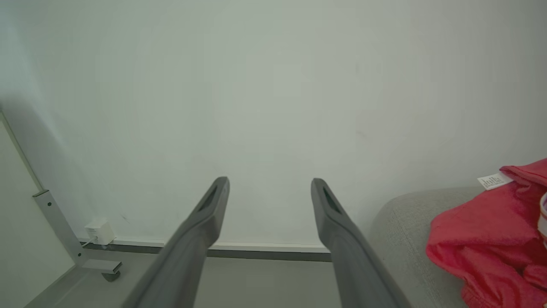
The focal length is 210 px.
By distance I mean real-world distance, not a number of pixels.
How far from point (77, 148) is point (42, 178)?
1.009 feet

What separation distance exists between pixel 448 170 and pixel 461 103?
16.8 centimetres

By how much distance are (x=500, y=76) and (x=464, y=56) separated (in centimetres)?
9.2

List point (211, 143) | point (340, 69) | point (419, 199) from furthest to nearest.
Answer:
point (211, 143)
point (340, 69)
point (419, 199)

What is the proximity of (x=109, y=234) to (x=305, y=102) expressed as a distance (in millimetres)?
948

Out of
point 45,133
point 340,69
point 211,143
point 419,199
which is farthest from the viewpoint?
point 45,133

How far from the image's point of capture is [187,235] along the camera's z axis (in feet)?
0.245

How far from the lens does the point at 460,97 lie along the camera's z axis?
1.471ft

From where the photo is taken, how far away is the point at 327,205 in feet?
0.302

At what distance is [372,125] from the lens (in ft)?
1.681

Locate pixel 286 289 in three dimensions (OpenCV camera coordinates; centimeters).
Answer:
(4.3, 36.7, 64.0)

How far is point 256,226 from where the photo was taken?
0.714m

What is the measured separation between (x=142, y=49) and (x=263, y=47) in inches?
13.24

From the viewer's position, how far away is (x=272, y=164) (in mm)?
608

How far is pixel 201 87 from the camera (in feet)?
1.828

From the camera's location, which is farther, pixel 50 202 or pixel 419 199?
pixel 50 202

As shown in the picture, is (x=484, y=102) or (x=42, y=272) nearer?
(x=484, y=102)

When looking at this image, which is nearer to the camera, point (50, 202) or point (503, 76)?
point (503, 76)

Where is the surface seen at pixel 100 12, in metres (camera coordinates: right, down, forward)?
(-0.462, -0.424, 0.526)

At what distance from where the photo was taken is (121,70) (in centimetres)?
58.2

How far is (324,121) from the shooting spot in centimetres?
53.2

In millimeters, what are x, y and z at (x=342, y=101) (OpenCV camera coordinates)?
(169, -169, 504)

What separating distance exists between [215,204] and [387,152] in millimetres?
547
